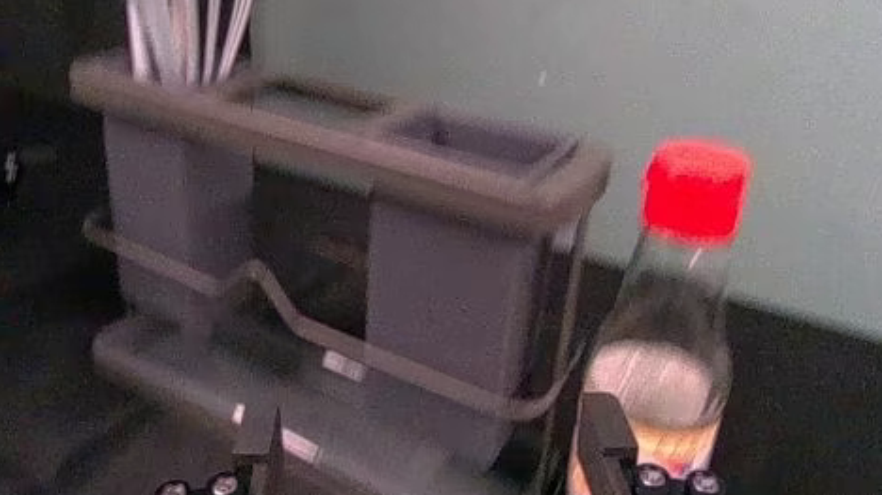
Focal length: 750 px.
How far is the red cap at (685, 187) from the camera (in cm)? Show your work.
True size ≈ 2.9 cm
Endpoints: (646, 179), (743, 200)
Apparent size = √((743 − 646)² + (200 − 179)²) = 99 px
Distance from the camera = focal length × true size ÷ apparent size = 750 × 2.9 ÷ 99 = 22.0 cm
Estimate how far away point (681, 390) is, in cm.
24.1
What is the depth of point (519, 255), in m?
0.244
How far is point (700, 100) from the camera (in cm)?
74.1
